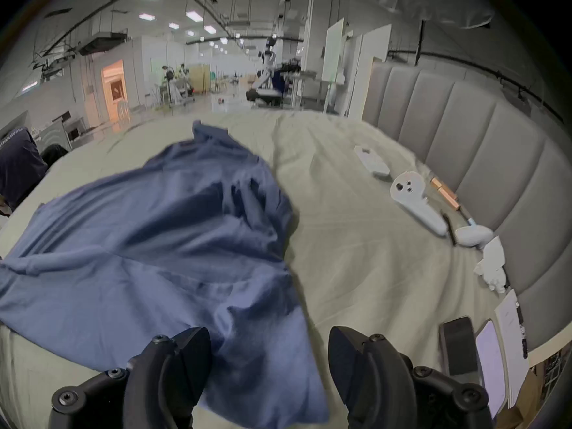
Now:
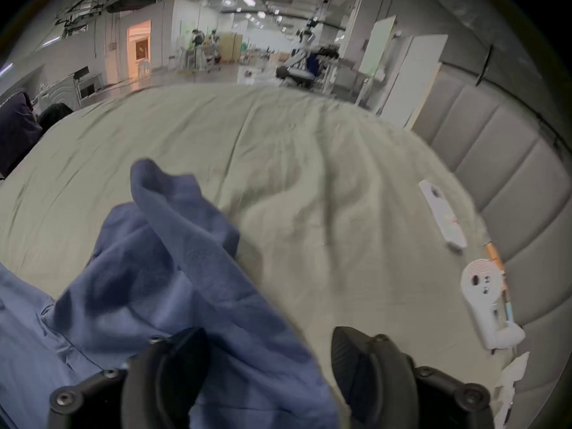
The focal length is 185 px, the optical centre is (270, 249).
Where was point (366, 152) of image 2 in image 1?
[309, 138]
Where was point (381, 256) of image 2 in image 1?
[309, 180]
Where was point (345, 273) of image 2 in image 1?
[284, 186]
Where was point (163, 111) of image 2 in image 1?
[169, 138]
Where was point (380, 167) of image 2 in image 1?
[319, 144]
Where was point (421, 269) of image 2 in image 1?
[345, 185]
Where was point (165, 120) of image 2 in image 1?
[174, 142]
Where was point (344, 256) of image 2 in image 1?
[283, 181]
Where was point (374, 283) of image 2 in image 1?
[304, 189]
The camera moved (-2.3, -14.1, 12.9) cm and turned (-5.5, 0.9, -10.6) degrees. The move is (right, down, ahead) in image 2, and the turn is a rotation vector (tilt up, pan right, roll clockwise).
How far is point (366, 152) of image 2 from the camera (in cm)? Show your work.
In image 1: (309, 138)
Lens distortion: too large to triangulate
Depth ≈ 29.2 cm
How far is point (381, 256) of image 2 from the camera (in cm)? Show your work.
In image 1: (309, 180)
Lens distortion: too large to triangulate
Depth ≈ 16.3 cm
